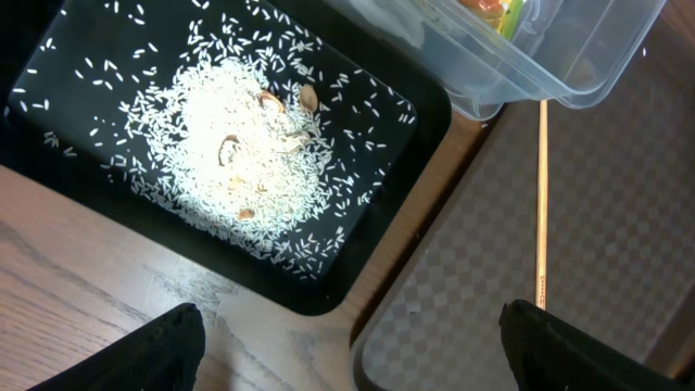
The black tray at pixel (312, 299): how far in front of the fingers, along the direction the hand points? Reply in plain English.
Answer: About 134 mm.
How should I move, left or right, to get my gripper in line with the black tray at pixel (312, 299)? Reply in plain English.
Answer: Left, that's it.
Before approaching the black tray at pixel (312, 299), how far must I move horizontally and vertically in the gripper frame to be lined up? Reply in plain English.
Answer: Shift 28 mm left and 115 mm down.
